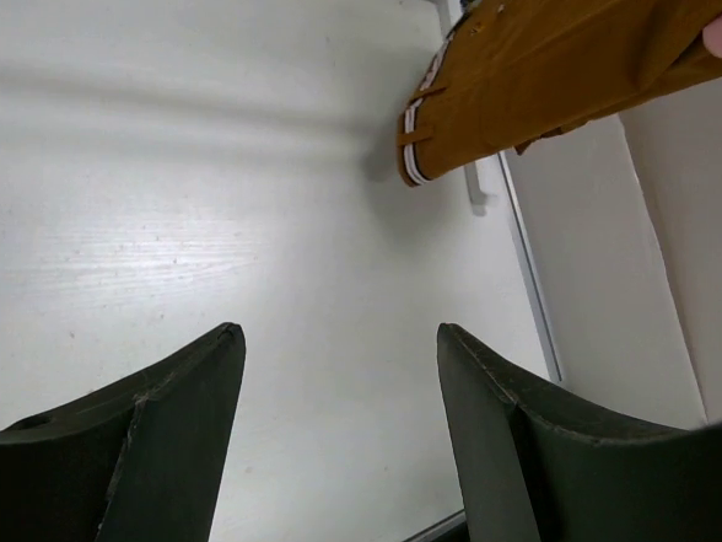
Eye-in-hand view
The spot at pixel (264,23) and the trousers at pixel (551,64): distance?
1: 33 cm
2: 20 cm
3: 87 cm
4: 54 cm
-> 1: 33 cm
is the trousers at pixel (551,64) closer than 70 cm to the camera
1: Yes
2: No
-> 1: Yes
Estimate how far from the lens the spot at pixel (183,486) is.
1: 20 cm
2: 40 cm
3: 10 cm
-> 3: 10 cm
what depth is the spot at pixel (264,23) at
1: 36 cm
2: 55 cm
3: 127 cm
4: 84 cm
-> 2: 55 cm
camera to the spot at pixel (578,63) distance pls
1: 37 cm
2: 75 cm
3: 150 cm
-> 1: 37 cm
The spot at pixel (543,403) is how far from the spot at pixel (183,486)?
1: 11 cm
2: 18 cm
3: 7 cm
-> 3: 7 cm
From the camera, how far is the spot at pixel (645,30)?
1: 14 cm
2: 22 cm
3: 50 cm
4: 33 cm
-> 4: 33 cm
Estimate the camera's range to the spot at pixel (543,403).
1: 8 cm
2: 55 cm
3: 29 cm
4: 16 cm
-> 1: 8 cm
